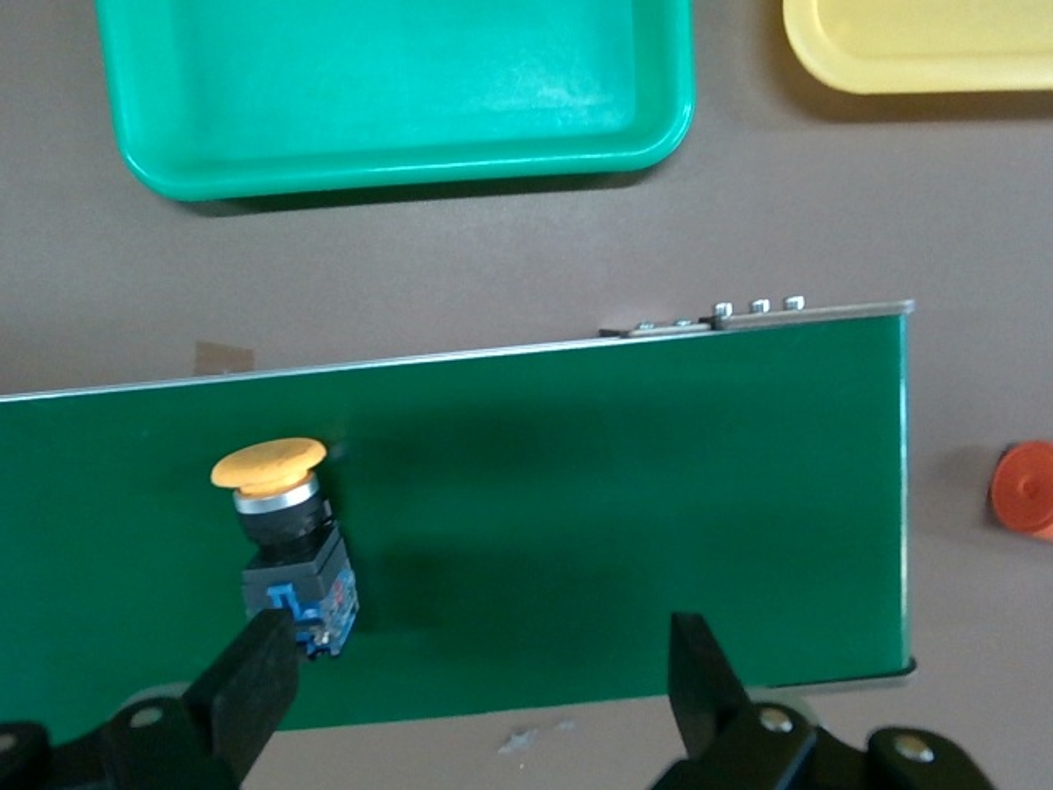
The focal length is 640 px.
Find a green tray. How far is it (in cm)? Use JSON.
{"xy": [242, 97], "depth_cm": 29.6}
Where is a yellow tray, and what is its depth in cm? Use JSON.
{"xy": [858, 45], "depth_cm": 29.3}
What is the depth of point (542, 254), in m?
0.31
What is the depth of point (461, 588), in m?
0.26
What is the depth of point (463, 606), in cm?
25.6
